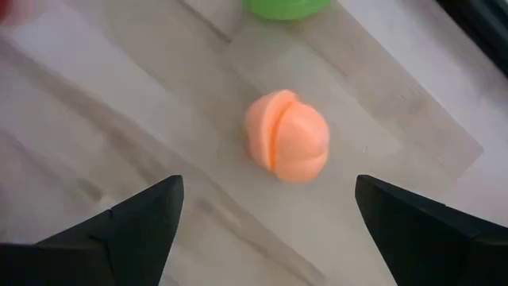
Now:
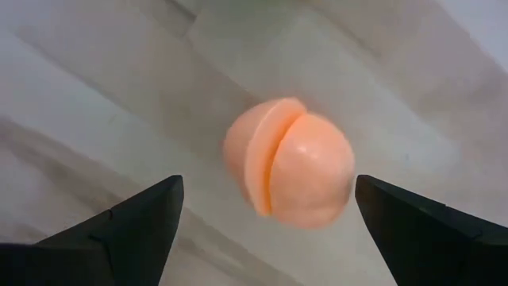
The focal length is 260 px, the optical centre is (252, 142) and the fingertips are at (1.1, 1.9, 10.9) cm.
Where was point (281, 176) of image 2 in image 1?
[282, 138]
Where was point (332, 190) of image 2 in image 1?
[315, 149]
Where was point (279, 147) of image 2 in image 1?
[280, 120]
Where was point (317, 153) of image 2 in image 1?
[305, 124]
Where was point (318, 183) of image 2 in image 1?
[306, 143]
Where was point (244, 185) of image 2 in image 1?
[258, 144]
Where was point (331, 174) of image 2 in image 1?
[313, 139]
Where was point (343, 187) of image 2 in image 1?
[322, 146]
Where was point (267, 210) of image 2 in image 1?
[271, 163]
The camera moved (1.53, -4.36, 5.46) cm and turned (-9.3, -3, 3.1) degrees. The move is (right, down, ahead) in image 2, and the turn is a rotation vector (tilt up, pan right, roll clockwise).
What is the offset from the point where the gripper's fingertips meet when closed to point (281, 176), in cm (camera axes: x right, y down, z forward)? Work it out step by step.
In image 1: (282, 138)
Lens distortion: small
With the camera's turn undone = (282, 138) rotated by (9.3, 3, -3.1) degrees = (295, 93)
Parallax in y = 93 - 176 = -83 px
Pixels from centre = 93 - 142 = -49 px
Depth = (focal length * move down - pixels from centre * move ahead) / parallax = (260 * (-4.36) - (-49) * 5.46) / (-83) = (-1133.6 - (-267.54)) / (-83) = -866.06 / (-83) = 10.4 cm
Right of the camera = (x - centre x) * depth / focal length = (281 - 252) * 10.4 / 260 = 1.2 cm
Down from the camera = (y - centre y) * depth / focal length = (176 - 142) * 10.4 / 260 = 1.4 cm
Offset = (right, down, depth) - fingertips = (1.2, 1.4, 10.4) - (1.1, 1.9, 10.9) = (0.1, -0.5, -0.5) cm
Between the fingers? yes
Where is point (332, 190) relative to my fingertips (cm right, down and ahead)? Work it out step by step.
In image 1: (315, 149)
Lens distortion: small
With the camera's turn undone = (315, 149) rotated by (9.3, 3, -3.1) degrees = (329, 102)
Parallax in y = 102 - 190 = -88 px
Pixels from centre = 102 - 142 = -40 px
Depth = (focal length * move down - pixels from centre * move ahead) / parallax = (260 * (-4.36) - (-40) * 5.46) / (-88) = (-1133.6 - (-218.4)) / (-88) = -915.2 / (-88) = 10.4 cm
Right of the camera = (x - centre x) * depth / focal length = (332 - 252) * 10.4 / 260 = 3.2 cm
Down from the camera = (y - centre y) * depth / focal length = (190 - 142) * 10.4 / 260 = 1.9 cm
Offset = (right, down, depth) - fingertips = (3.2, 1.9, 10.4) - (1.1, 1.9, 10.9) = (2.1, 0.0, -0.5) cm
Between the fingers? maybe
